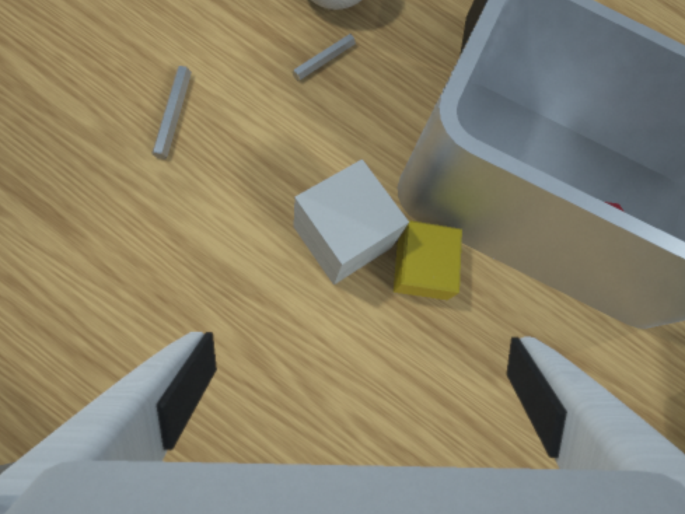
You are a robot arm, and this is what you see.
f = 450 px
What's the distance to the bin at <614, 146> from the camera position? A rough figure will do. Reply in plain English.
Looking through the camera, the bin at <614, 146> is about 277 millimetres away.
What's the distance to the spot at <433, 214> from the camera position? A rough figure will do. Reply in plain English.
Looking through the camera, the spot at <433, 214> is about 238 millimetres away.
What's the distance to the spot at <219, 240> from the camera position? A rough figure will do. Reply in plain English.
Looking through the camera, the spot at <219, 240> is about 236 millimetres away.
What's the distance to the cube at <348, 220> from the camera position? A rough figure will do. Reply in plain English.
Looking through the camera, the cube at <348, 220> is about 206 millimetres away.
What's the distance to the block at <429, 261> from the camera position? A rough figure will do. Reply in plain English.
Looking through the camera, the block at <429, 261> is about 224 millimetres away.
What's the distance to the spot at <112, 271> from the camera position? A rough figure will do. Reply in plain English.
Looking through the camera, the spot at <112, 271> is about 225 millimetres away.
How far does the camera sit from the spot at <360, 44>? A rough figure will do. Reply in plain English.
As far as I can tell, the spot at <360, 44> is 284 millimetres from the camera.
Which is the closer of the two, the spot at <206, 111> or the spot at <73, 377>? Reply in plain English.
From the camera's viewpoint, the closer of the spot at <206, 111> and the spot at <73, 377> is the spot at <73, 377>.
